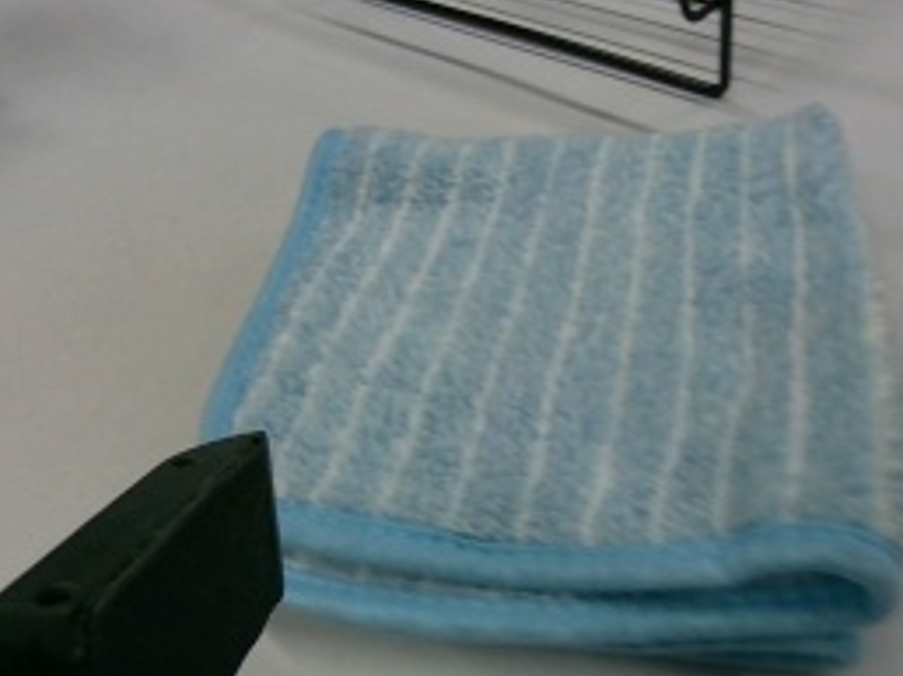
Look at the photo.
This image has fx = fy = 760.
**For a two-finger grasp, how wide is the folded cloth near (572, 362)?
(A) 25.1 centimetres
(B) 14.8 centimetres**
(B)

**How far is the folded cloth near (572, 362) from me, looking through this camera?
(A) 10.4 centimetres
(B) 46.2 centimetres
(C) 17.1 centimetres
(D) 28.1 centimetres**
(C)

